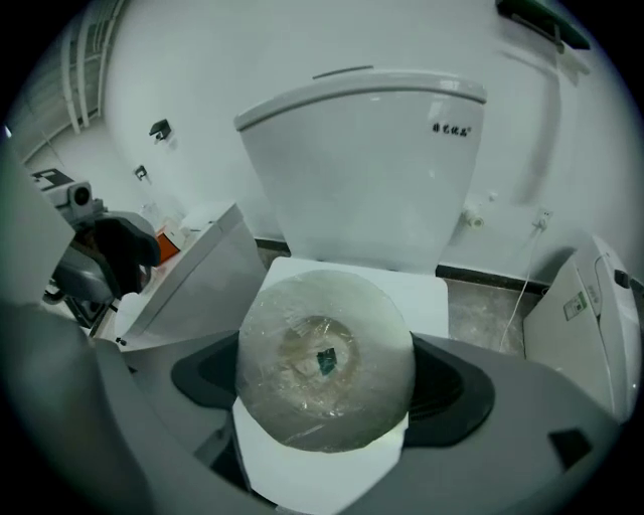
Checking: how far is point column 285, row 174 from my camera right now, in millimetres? 231 mm
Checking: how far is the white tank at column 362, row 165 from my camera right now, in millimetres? 183 mm
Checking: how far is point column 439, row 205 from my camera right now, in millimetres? 182 mm
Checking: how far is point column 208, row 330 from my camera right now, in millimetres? 483 mm
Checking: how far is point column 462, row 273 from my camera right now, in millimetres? 589 mm
